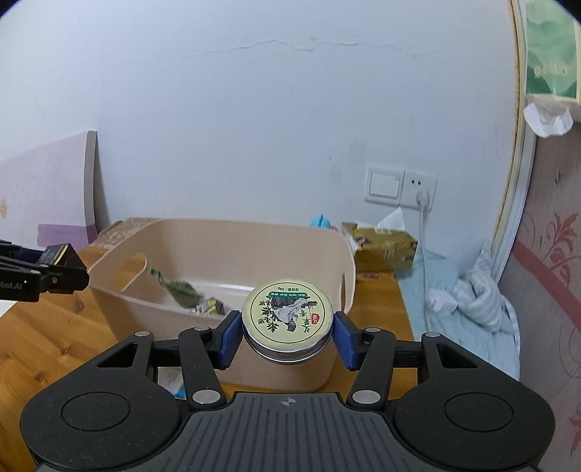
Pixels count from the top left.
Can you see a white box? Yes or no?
Yes
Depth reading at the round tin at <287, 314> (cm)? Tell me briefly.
13.5 centimetres, roughly.
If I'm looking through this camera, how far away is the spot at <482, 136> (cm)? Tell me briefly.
The depth is 49.0 centimetres.
